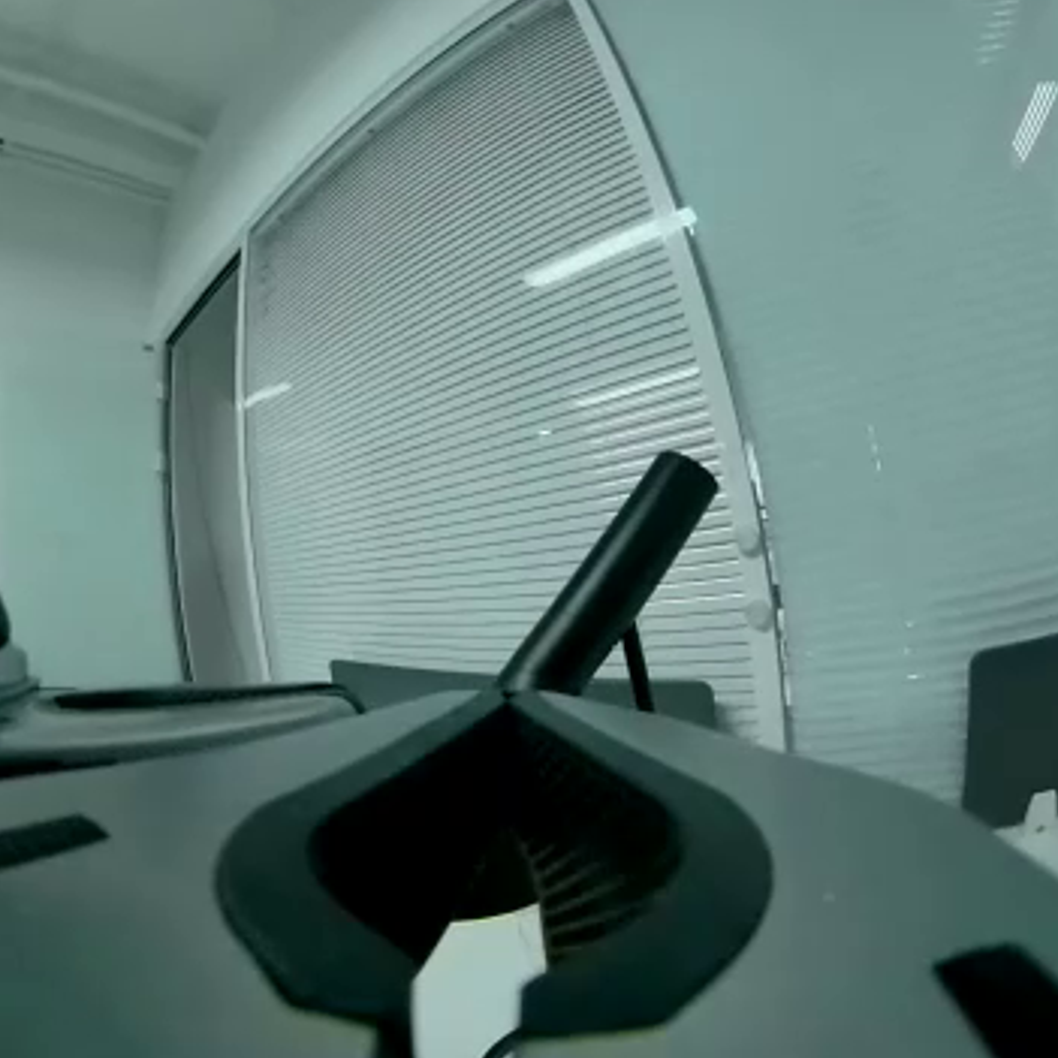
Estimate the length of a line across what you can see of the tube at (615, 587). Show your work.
Actual size ≈ 4.3 cm
Endpoints: (582, 563), (643, 607)
Size in the image = sqrt((643 - 582)^2 + (607 - 563)^2) = 75 px
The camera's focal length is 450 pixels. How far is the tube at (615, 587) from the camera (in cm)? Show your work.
Distance = focal length * actual size / size in the image = 450 * 4.3 / 75 = 25.8 cm
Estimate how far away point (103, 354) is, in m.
1.615
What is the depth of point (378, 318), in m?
0.927
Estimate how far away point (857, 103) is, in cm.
43.9
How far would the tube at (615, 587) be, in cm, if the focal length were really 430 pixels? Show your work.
Distance = focal length * actual size / size in the image = 430 * 4.3 / 75 = 24.7 cm
